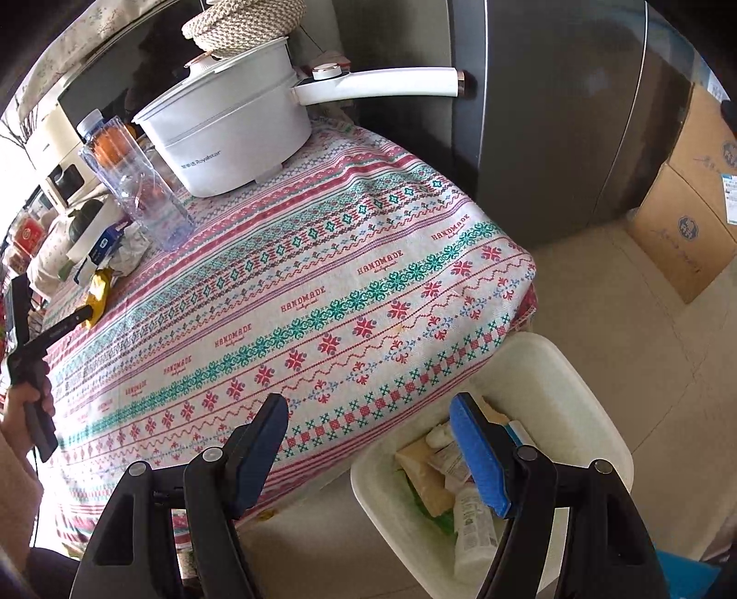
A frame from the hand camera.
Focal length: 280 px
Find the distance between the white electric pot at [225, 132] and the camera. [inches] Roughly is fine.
around 9 inches
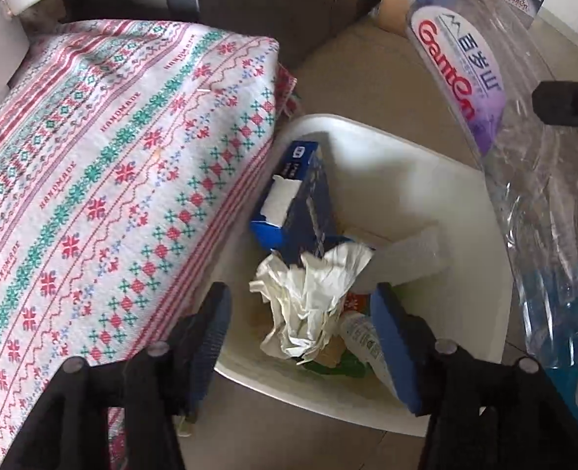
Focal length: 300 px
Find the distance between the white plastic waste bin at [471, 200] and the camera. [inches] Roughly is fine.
around 10 inches
